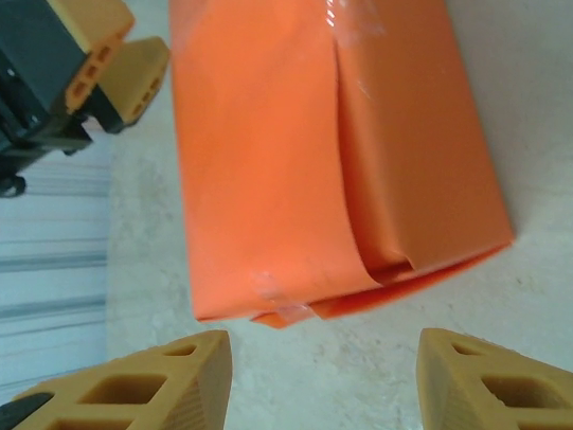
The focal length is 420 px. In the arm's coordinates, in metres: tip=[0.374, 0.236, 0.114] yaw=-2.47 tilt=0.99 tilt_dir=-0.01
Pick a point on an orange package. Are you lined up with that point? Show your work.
Orange package: pixel (340, 185)
Going straight down, the gripper lands at: (527, 303)
Offset right in the image ≈ -0.020 m
Offset up in the image ≈ 0.040 m
Image right, in the arm's axes = (cos(yaw), sin(yaw)) = (cos(-2.47), sin(-2.47)) = (-0.783, -0.622)
Image up, in the arm's axes = (-sin(yaw), cos(yaw)) = (0.622, -0.783)
Move = offset right · image right + offset up · image up = -0.020 · (-0.783, -0.622) + 0.040 · (0.622, -0.783) = (0.041, -0.019) m
Target = tip + move = (0.374, 0.236) + (0.041, -0.019) = (0.415, 0.217) m
Length of the move = √(0.041² + (-0.019)²) = 0.045 m
Lined up (within 0.02 m)? 0.045 ≥ 0.02, so no
